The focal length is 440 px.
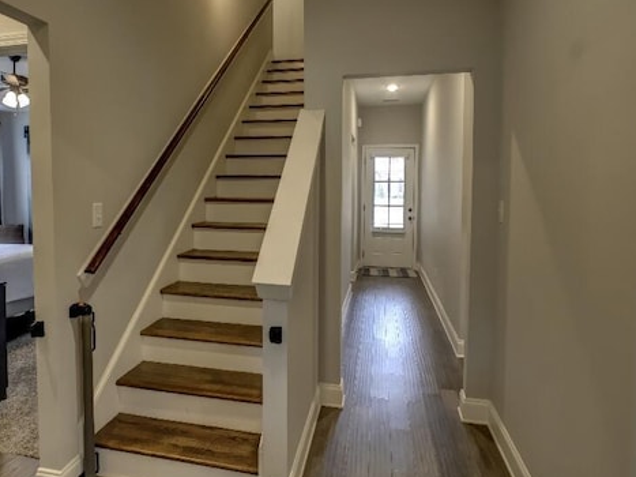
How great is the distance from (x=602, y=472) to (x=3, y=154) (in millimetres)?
8390

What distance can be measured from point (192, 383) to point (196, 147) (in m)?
1.71

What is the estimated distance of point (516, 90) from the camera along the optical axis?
2189mm

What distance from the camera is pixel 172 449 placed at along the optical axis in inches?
78.7

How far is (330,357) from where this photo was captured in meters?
2.85

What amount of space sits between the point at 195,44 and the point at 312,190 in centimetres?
172

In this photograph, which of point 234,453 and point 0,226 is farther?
point 0,226

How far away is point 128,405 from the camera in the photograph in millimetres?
2230

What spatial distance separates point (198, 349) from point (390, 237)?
17.6ft

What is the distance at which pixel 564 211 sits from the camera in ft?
5.36

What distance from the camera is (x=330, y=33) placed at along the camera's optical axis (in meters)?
2.61

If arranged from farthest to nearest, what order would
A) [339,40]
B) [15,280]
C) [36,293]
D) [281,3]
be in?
[281,3]
[15,280]
[339,40]
[36,293]

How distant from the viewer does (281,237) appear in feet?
6.15

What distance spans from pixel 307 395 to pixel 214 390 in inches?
20.8

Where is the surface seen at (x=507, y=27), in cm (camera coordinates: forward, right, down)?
(231, 98, -110)

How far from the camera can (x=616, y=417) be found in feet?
4.30

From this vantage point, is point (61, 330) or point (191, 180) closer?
point (61, 330)

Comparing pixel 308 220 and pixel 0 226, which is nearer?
pixel 308 220

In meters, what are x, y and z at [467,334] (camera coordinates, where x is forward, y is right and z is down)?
(2.68, 0.86, 0.55)

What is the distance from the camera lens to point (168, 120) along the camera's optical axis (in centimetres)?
273

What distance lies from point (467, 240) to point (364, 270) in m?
4.52

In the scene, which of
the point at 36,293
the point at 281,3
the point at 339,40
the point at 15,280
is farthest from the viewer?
the point at 281,3

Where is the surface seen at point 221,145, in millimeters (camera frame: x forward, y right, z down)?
(3582, -819, -788)
